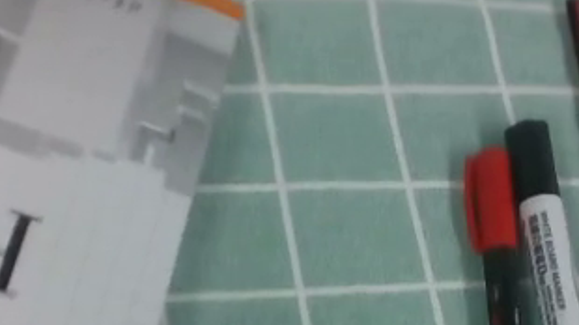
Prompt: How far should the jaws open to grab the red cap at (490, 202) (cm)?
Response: 1.7 cm

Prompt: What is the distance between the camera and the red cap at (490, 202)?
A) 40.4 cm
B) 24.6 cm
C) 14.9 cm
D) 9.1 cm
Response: A) 40.4 cm

